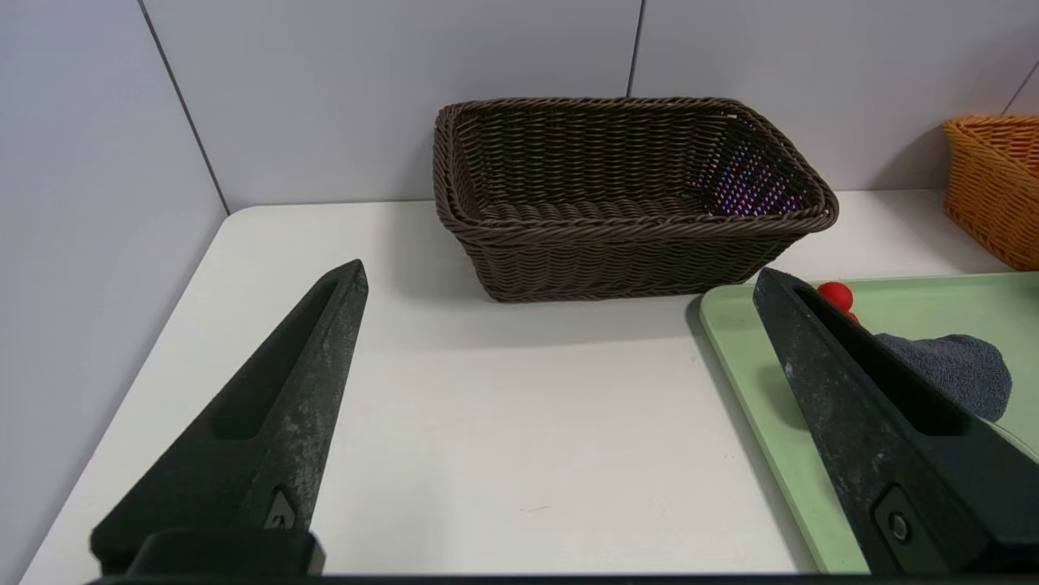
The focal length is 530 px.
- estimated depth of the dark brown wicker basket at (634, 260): 394 millimeters.
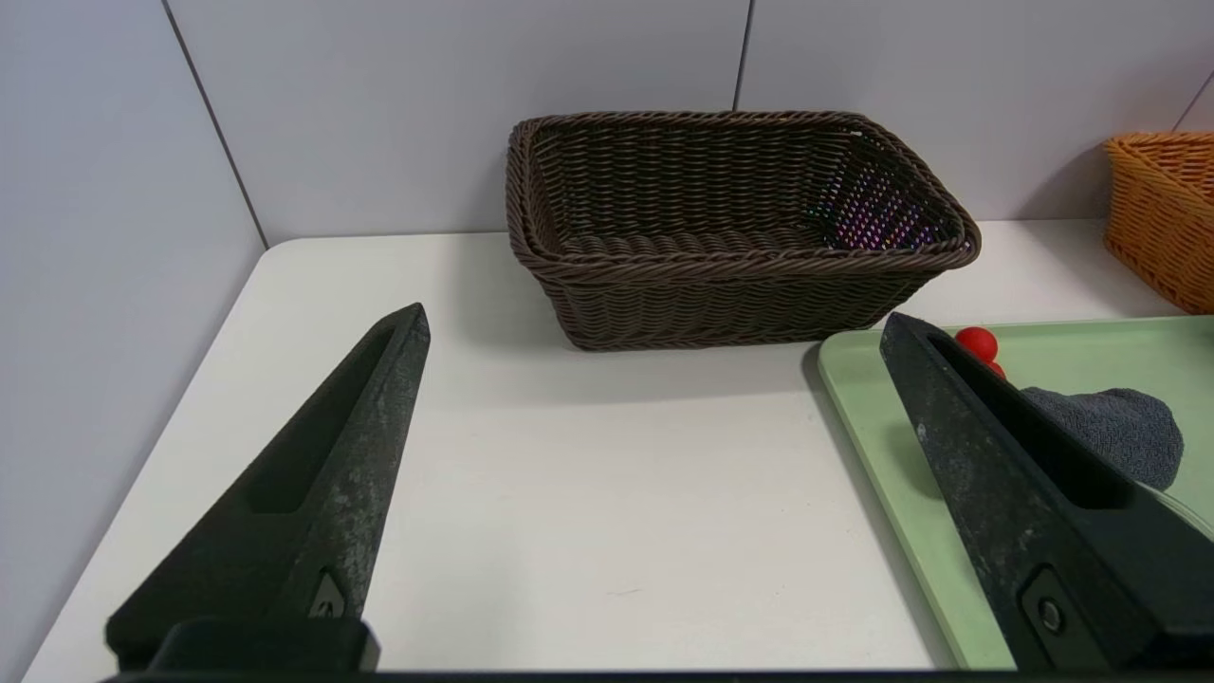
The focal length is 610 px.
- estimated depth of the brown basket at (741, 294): 387 millimeters.
